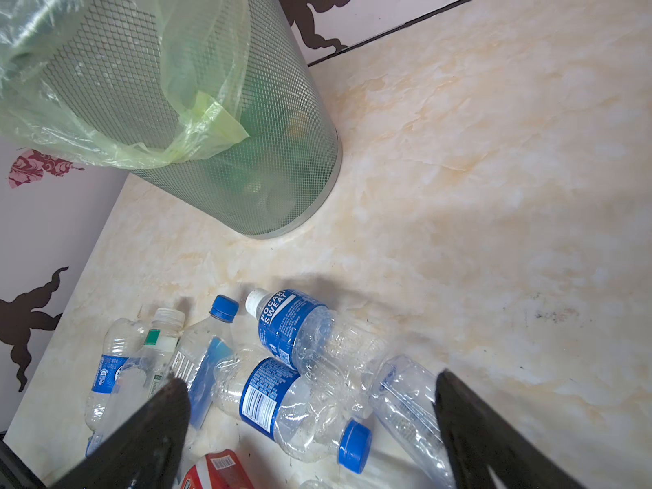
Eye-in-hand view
The blue label near (x=269, y=382) is positioned to the gripper's left.
To be in line with the white-capped bottle near (x=125, y=337), the fingertips should slide 257 millimetres left.
